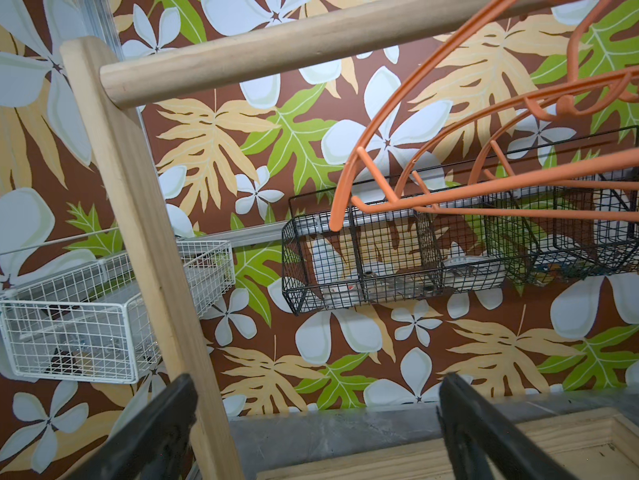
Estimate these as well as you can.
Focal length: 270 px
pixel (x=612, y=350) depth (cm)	51.9
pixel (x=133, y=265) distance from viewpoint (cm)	21.1
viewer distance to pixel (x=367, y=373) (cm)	59.1
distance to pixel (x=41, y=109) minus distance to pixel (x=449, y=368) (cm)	-19.1
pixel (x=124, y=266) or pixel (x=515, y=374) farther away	pixel (x=515, y=374)
